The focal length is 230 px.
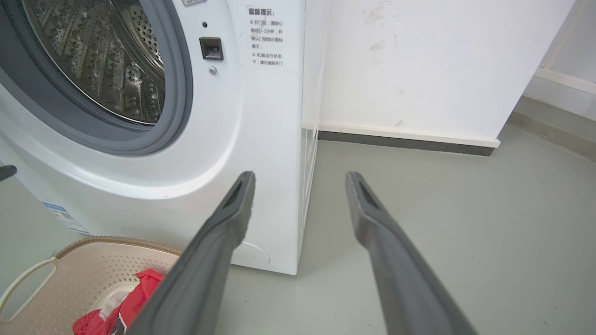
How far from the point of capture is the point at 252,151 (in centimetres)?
29.7

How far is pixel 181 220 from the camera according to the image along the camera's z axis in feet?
1.432

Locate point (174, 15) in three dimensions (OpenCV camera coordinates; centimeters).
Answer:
(-12.4, -15.2, 22.7)

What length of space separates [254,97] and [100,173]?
373mm

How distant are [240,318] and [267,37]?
1.681ft

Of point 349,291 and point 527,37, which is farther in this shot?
point 527,37

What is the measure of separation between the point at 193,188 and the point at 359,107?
685 mm

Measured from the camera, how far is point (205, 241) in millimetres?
73

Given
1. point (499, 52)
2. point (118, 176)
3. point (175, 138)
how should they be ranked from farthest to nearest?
point (499, 52) → point (118, 176) → point (175, 138)

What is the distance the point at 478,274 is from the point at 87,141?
850 millimetres

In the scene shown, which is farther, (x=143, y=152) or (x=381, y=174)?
(x=381, y=174)

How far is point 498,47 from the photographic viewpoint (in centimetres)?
65.1

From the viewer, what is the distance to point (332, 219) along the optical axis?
66.2cm

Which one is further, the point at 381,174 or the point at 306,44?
the point at 381,174

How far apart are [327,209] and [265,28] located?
1.858ft

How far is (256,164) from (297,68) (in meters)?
0.139

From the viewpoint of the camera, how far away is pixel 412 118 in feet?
2.775

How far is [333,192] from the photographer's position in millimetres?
745

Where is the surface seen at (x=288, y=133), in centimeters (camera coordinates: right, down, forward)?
(-0.9, -3.7, 27.1)

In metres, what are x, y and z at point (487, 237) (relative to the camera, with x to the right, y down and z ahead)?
(0.520, 0.198, 0.604)

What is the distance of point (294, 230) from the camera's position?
39.8cm

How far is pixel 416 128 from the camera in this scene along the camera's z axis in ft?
2.842

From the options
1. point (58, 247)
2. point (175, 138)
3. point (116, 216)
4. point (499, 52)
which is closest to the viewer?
point (175, 138)
